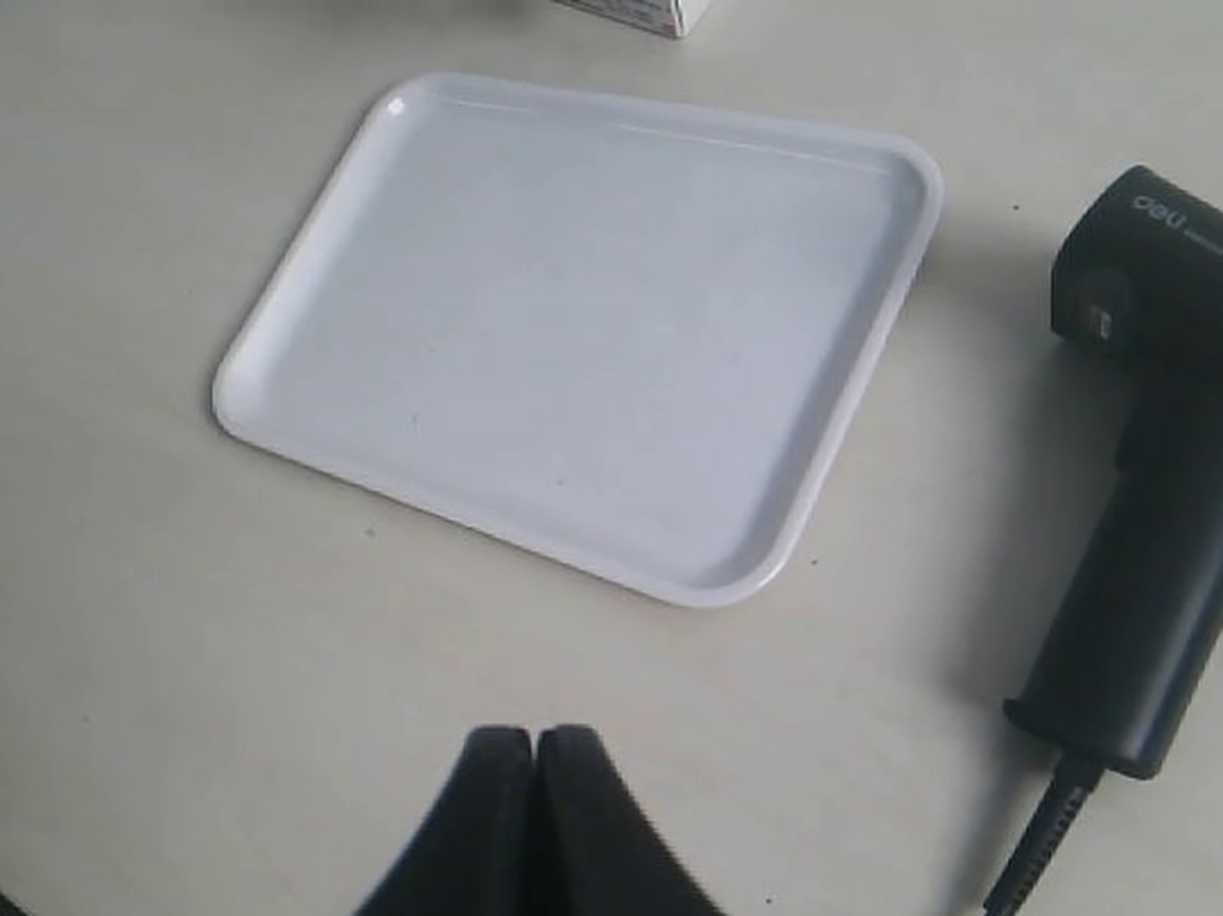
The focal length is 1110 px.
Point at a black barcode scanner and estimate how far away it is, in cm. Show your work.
Position in the image: (1156, 265)
Edge pixels: (1115, 770), (1176, 187)
Apparent span = √((1176 − 1115)² + (770 − 187)²) = 586 px
True span ≈ 15.9 cm
Distance from the camera = focal length × true span / apparent span = 1110 × 15.9 / 586 = 30.1 cm
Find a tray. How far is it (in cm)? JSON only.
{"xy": [573, 322], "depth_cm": 44.0}
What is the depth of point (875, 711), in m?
0.344
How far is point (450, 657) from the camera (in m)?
0.401
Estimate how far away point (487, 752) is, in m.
0.108
